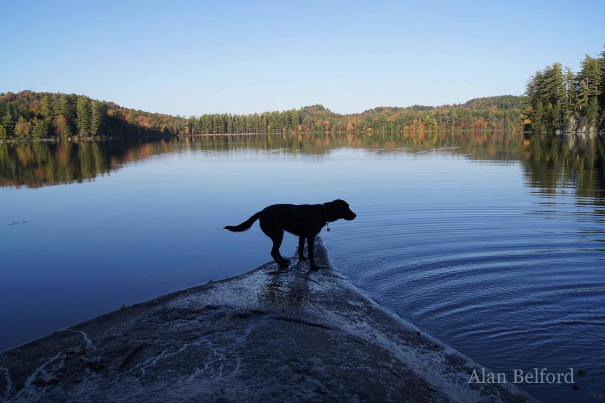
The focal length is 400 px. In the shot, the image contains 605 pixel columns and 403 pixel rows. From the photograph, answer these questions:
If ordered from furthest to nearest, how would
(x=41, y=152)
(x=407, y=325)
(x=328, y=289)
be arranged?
(x=41, y=152) → (x=328, y=289) → (x=407, y=325)

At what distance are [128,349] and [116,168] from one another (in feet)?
117

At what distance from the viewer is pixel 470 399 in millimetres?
4664

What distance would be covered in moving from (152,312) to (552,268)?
8.96 metres

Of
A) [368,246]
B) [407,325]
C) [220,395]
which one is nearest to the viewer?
[220,395]

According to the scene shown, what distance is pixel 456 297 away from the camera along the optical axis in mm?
7895

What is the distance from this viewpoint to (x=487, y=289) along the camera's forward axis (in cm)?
829

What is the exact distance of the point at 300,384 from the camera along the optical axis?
4.62 meters

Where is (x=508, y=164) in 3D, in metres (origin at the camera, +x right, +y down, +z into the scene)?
(17.64, -3.13, 33.88)

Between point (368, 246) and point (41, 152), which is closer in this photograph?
point (368, 246)

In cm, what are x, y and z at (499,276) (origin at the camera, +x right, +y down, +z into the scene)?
(450, 171, 903)

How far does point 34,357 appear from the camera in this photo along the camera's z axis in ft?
18.4

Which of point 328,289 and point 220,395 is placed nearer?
point 220,395

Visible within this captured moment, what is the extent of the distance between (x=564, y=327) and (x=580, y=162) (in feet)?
105

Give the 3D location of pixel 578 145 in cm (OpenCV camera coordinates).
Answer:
(3666, -746, 5253)

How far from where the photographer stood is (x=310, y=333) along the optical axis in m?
5.97

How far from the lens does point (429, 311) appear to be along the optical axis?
23.9 feet

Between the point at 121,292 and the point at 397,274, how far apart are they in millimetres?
6282

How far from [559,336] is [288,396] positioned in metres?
4.72

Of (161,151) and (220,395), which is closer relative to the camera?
(220,395)

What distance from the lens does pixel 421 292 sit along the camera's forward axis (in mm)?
8164

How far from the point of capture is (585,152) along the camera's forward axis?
41438mm

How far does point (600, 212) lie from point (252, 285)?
14.3 meters
